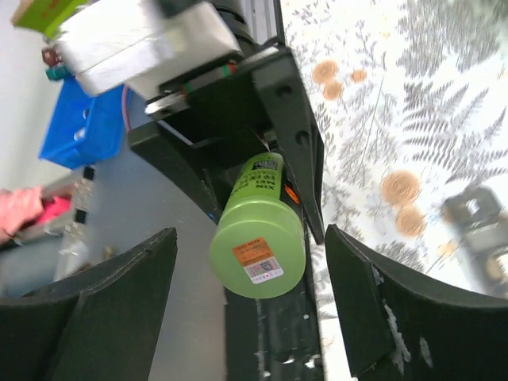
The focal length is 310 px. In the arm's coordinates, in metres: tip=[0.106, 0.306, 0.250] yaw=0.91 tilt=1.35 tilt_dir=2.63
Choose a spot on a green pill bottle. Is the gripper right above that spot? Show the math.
Green pill bottle: at (258, 242)
Going straight down, the gripper lands at: (251, 234)
Gap right in the picture ≈ 0.000 m
Gap up in the picture ≈ -0.004 m
Picture right, in the arm's axes = (cos(yaw), sin(yaw)) = (cos(0.91), sin(0.91)) = (0.614, 0.790)
Picture up, in the arm's axes = (-sin(yaw), cos(yaw)) = (-0.790, 0.614)
Move = gap right × picture right + gap up × picture up = 0.000 × (0.614, 0.790) + (-0.004) × (-0.790, 0.614) = (0.003, -0.002) m
Target = tip + move = (0.106, 0.306) + (0.003, -0.002) = (0.109, 0.304) m
Length of the move = √(0.003² + (-0.002)²) = 0.004 m
Lined up (within 0.02 m)? 0.004 < 0.02, so yes
